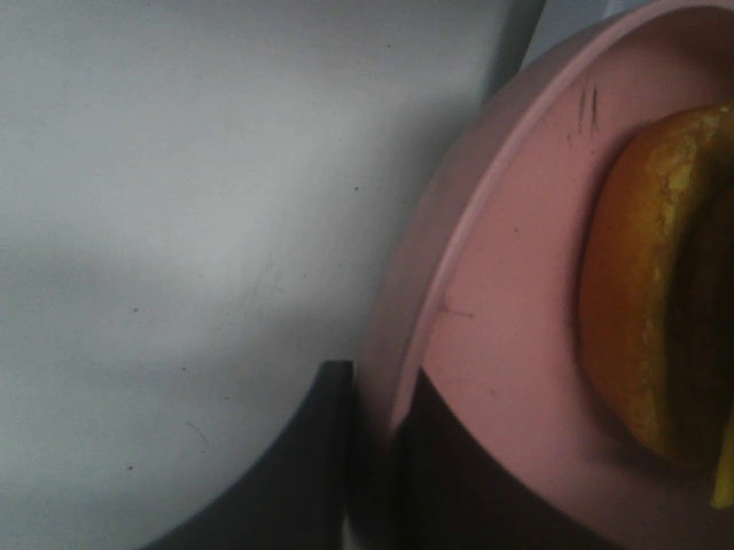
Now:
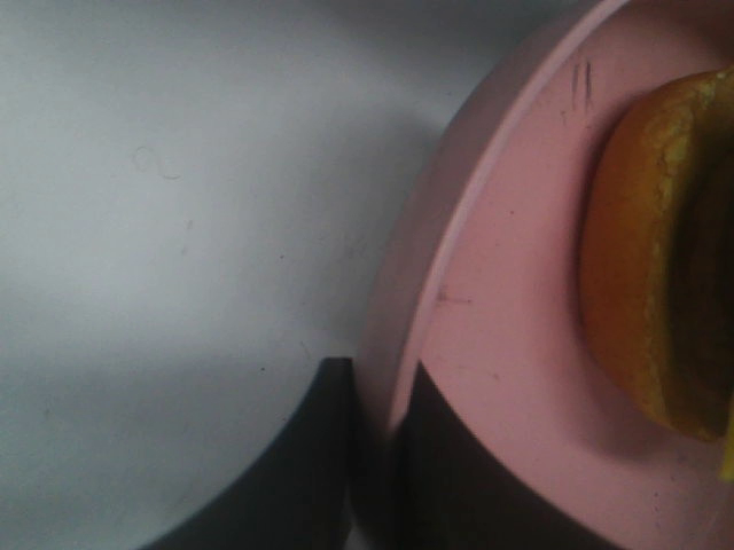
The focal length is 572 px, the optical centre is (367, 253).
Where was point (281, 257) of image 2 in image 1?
[148, 341]
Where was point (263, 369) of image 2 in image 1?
[138, 499]
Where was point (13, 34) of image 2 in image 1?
out of view
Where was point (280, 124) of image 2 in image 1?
[119, 151]
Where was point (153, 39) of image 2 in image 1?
out of view
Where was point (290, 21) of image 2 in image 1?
out of view
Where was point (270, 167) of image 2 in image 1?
[109, 217]
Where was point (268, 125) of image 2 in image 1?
[98, 155]
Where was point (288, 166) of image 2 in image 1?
[142, 212]
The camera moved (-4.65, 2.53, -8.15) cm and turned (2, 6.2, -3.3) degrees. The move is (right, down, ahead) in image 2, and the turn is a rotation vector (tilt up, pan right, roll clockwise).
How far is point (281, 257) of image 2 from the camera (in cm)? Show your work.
Same point in image 1: (148, 341)
Lens distortion: small
With the camera's turn undone = (148, 341) rotated by (-2, -6.2, 3.3) degrees = (66, 351)
Shift in x = 66 − 281 = -215 px
Pixels from centre = 66 − 367 = -301 px
Depth = (focal length × move right − pixels from centre × move ahead) ÷ shift = (572 × (-4.65) − (-301) × (-8.15)) ÷ (-215) = (-2659.8 − 2453.15) ÷ (-215) = -5112.95 ÷ (-215) = 23.8 cm
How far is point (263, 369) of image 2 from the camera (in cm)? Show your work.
Same point in image 1: (138, 499)
Lens distortion: small
With the camera's turn undone = (138, 499) rotated by (-2, -6.2, 3.3) degrees = (42, 521)
Shift in x = 42 − 263 = -221 px
Pixels from centre = 42 − 367 = -325 px
Depth = (focal length × move right − pixels from centre × move ahead) ÷ shift = (572 × (-4.65) − (-325) × (-8.15)) ÷ (-221) = (-2659.8 − 2648.75) ÷ (-221) = -5308.55 ÷ (-221) = 24.0 cm
